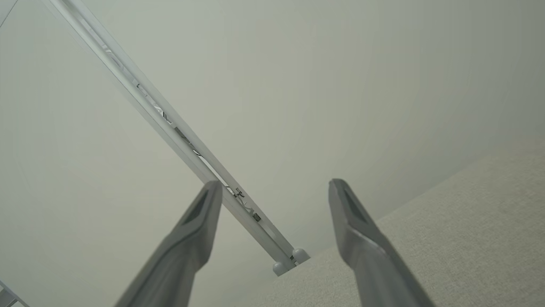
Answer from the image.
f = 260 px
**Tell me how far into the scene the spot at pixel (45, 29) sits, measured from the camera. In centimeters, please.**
The camera is 64.6 centimeters from the spot at pixel (45, 29).

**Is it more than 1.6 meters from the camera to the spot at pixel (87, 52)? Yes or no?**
No.

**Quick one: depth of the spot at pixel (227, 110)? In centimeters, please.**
66.6 centimeters, roughly.

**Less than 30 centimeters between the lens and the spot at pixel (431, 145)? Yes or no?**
No.

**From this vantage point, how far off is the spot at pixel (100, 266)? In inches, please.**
It's roughly 33.3 inches from the lens.

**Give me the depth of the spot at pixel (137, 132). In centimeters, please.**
The spot at pixel (137, 132) sits about 70.2 centimeters away.

